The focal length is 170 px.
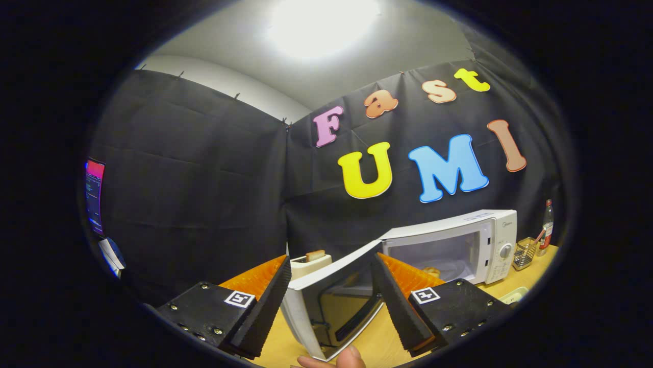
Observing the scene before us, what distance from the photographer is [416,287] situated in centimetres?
7.9

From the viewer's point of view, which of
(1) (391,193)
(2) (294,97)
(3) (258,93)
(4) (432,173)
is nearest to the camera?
(4) (432,173)

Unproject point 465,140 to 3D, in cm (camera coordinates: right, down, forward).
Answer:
(63.7, -27.3, 56.5)

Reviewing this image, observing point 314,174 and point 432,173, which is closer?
point 432,173

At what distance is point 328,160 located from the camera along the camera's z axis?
1021mm

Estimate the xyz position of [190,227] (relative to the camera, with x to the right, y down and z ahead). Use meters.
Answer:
(-0.705, 0.213, 0.599)

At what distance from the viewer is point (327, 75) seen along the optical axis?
1.788 m

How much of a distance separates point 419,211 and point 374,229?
0.234 metres

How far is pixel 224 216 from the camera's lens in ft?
2.522

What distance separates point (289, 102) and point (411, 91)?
1.852 meters

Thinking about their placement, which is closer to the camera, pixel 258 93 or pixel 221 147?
pixel 221 147

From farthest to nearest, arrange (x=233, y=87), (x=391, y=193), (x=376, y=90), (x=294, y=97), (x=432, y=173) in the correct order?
(x=294, y=97), (x=233, y=87), (x=376, y=90), (x=391, y=193), (x=432, y=173)

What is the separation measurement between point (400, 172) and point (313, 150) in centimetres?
62.1

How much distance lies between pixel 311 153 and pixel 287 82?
5.488 feet

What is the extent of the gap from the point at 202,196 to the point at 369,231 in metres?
0.895

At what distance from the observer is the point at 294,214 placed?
1048mm

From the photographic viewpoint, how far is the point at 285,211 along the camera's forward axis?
1086 mm

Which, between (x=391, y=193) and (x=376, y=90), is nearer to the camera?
(x=391, y=193)

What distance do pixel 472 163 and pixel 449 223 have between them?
0.413 m

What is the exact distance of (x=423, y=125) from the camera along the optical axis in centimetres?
71.4

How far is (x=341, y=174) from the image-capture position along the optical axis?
94.4cm

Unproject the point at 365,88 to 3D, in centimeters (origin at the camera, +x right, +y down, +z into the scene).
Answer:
(25.2, -86.8, 100.0)

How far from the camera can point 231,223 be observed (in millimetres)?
791
